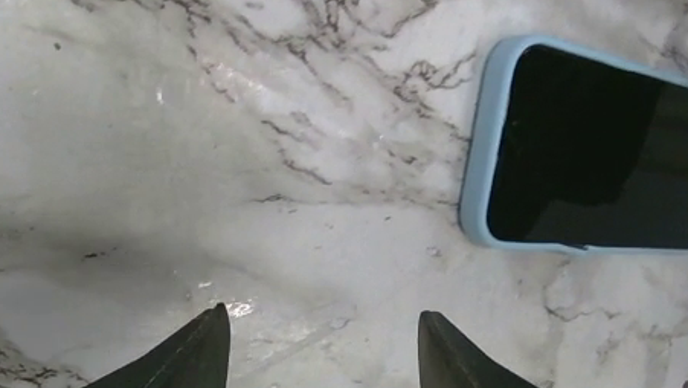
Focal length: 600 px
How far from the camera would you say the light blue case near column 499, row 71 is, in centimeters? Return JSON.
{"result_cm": 20.0}
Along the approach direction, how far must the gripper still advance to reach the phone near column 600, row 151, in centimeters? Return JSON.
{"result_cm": 9.5}
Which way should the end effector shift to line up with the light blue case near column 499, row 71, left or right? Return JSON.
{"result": "right"}
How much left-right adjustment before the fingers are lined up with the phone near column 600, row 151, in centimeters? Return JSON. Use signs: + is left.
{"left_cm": -10.4}
